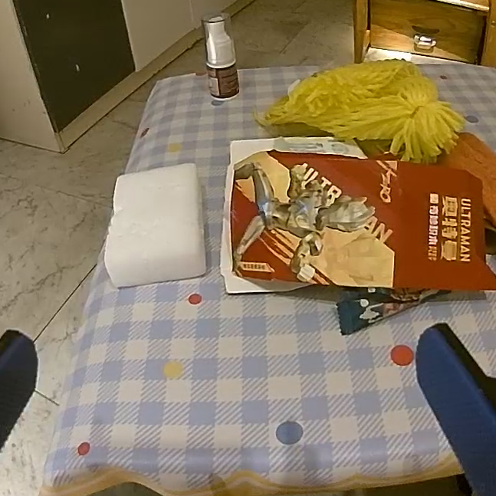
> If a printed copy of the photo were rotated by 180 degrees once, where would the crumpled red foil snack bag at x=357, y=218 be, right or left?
Left.
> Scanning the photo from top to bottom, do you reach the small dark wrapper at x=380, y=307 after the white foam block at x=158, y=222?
Yes.
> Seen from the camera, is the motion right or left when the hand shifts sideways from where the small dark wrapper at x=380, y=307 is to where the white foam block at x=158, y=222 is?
Left.
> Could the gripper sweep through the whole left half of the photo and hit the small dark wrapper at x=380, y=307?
No.
